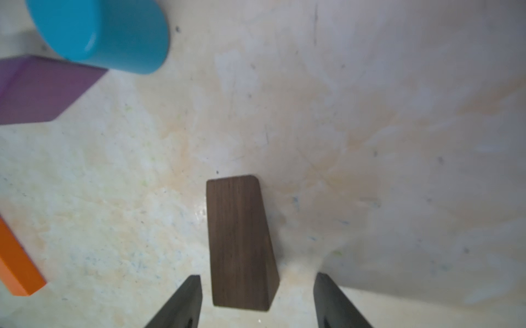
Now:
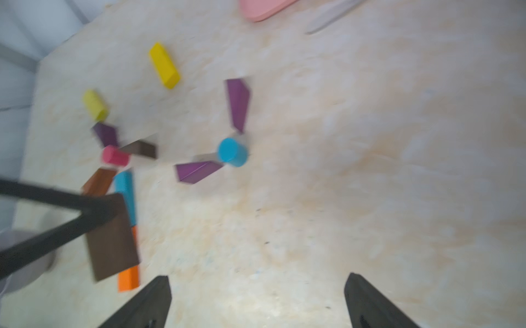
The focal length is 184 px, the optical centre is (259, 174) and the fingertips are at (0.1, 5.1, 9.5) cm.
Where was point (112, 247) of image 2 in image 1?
out of view
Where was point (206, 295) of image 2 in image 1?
[150, 305]
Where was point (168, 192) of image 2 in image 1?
[12, 138]
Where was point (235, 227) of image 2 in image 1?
[173, 218]
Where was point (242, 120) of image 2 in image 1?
out of view
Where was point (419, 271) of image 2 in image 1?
out of view
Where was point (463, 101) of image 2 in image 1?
out of view
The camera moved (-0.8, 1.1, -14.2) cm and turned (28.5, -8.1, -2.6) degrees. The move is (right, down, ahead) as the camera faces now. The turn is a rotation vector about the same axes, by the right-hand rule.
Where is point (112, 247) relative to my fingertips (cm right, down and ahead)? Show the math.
Match in image 1: out of view, so can't triangulate
Estimated depth ~ 13.9 cm
Right of the camera ~ -11.1 cm
Down from the camera ~ 5.2 cm
Offset = (right, down, depth) - fingertips = (-11.1, 5.2, 13.9) - (0.1, 5.1, 9.5) = (-11.2, 0.1, 4.4) cm
Between the fingers? no
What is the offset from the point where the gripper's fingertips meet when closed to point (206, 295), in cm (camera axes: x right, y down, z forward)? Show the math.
Match in image 1: (150, 305)
Lens distortion: small
With the camera's turn undone = (150, 305) rotated by (-28.5, 8.1, 2.6) degrees = (105, 500)
Shift in y = 500 - 295 = 205 px
Pixels from centre = 500 - 174 = 326 px
Depth = (focal length * move down - pixels from centre * move ahead) / shift = (184 * 1.1 - 326 * (-14.2)) / 205 = (202.4 - (-4629.2)) / 205 = 4831.6 / 205 = 23.6 cm
Right of the camera ~ -6.8 cm
Down from the camera ~ 14.5 cm
Offset = (right, down, depth) - fingertips = (-6.8, 14.5, 23.6) - (0.1, 5.1, 9.5) = (-6.9, 9.4, 14.1) cm
Between the fingers? no
